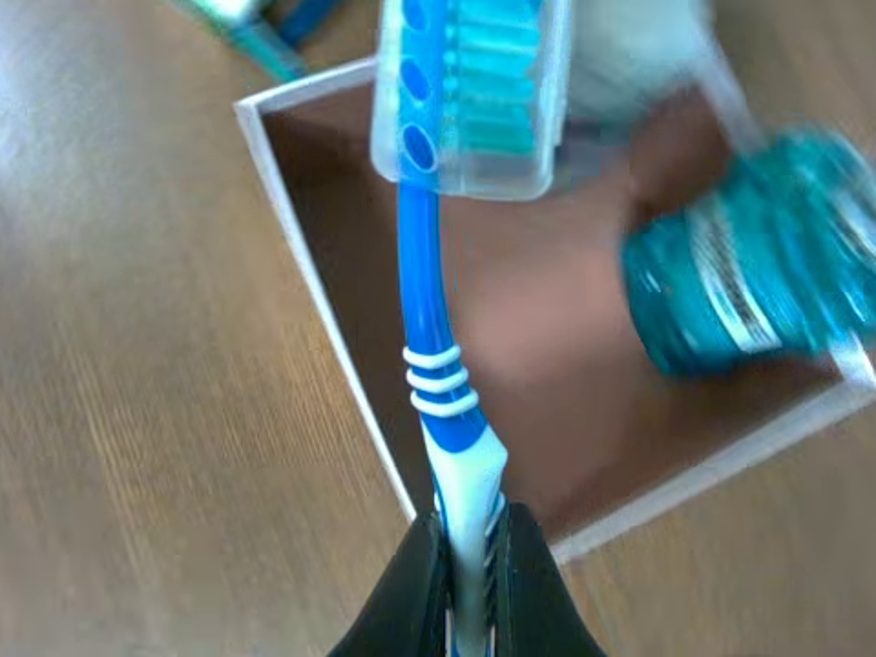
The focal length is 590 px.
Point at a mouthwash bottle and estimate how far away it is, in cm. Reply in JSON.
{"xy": [769, 272], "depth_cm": 21.2}
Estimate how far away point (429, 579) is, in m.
0.07
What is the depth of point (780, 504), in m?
0.32
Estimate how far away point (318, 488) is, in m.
0.28
